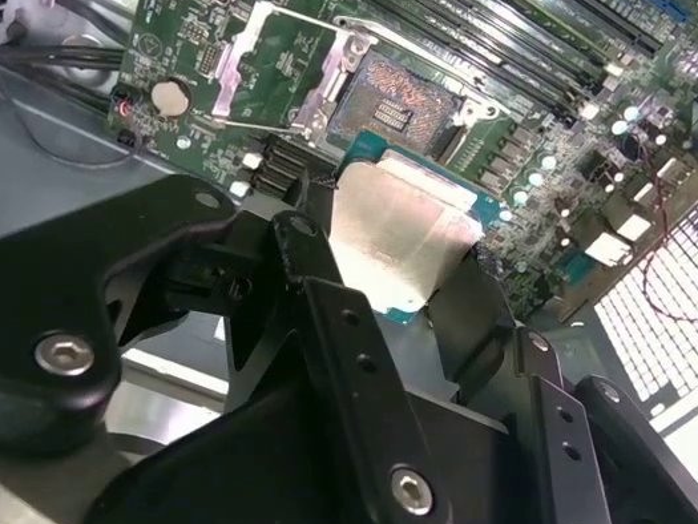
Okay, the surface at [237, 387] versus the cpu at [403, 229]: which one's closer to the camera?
It looks like the surface at [237, 387] is nearer.
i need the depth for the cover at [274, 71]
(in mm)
The cover at [274, 71] sits about 284 mm away.
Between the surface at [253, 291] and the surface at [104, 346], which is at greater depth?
Probably the surface at [253, 291].
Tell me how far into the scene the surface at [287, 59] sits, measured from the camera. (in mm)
The depth is 281 mm.
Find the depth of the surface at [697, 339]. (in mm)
It's about 248 mm away.
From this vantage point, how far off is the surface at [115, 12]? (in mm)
Its depth is about 284 mm.
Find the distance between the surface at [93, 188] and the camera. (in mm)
The surface at [93, 188] sits about 273 mm away.
